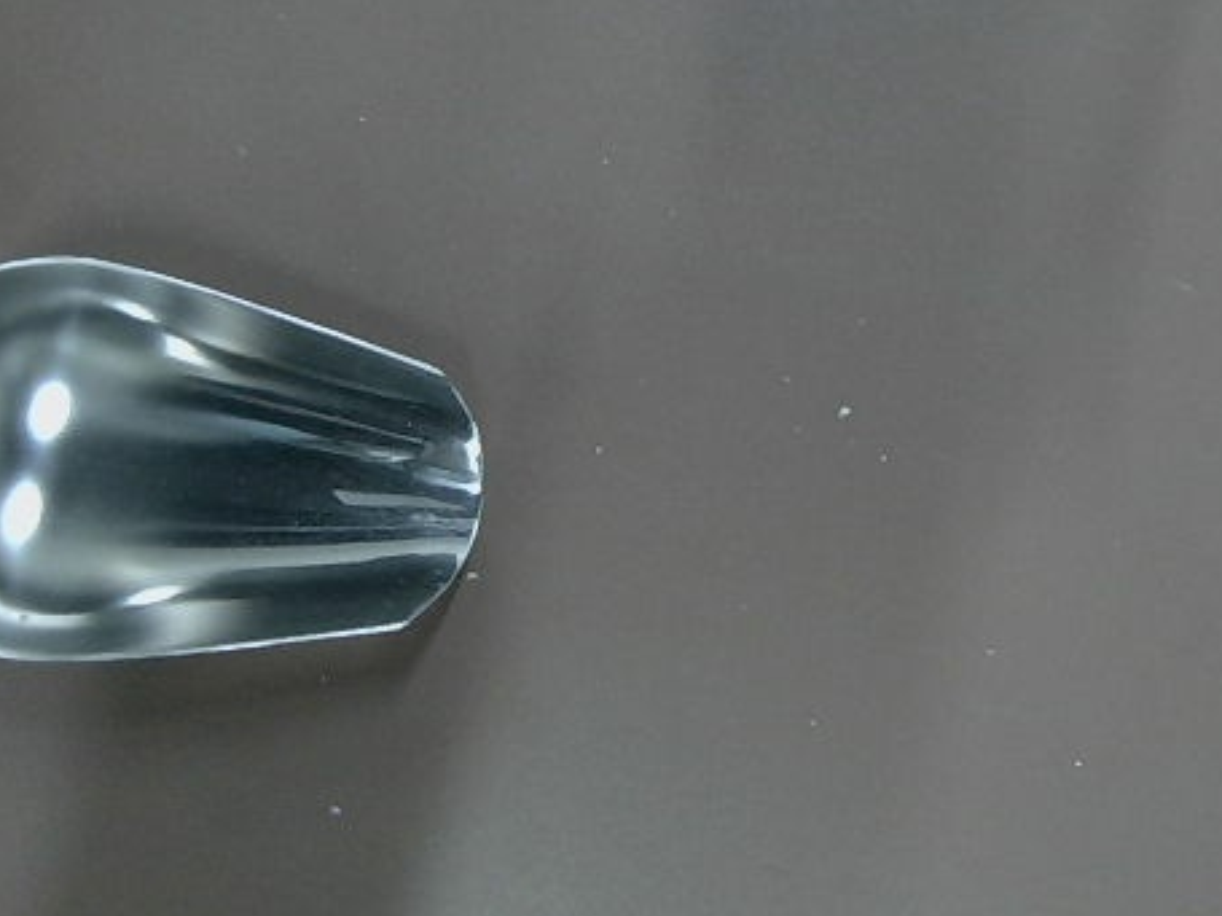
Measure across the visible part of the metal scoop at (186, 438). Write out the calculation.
Real span ~ 9.7 cm
Edges: (186, 280), (186, 656)
Span in pixels = 656 - 280 = 376 px
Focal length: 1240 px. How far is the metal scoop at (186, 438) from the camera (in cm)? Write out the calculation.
Distance from the camera = focal length * real span / span in pixels = 1240 * 9.7 / 376 = 32.0 cm
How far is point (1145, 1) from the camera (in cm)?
37.8
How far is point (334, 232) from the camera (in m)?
0.35
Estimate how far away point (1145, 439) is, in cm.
36.6
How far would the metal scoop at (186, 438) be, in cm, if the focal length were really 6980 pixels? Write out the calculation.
Distance from the camera = focal length * real span / span in pixels = 6980 * 9.7 / 376 = 180.1 cm
